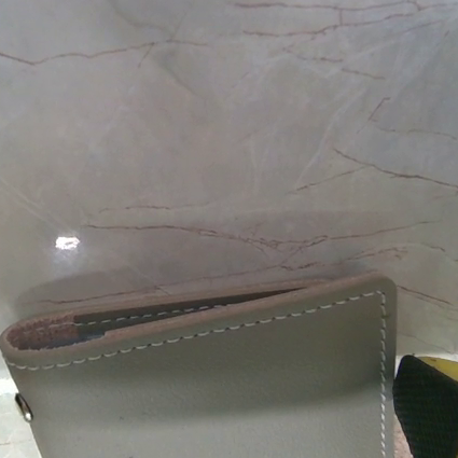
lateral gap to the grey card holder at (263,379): Right by 1.5 cm.
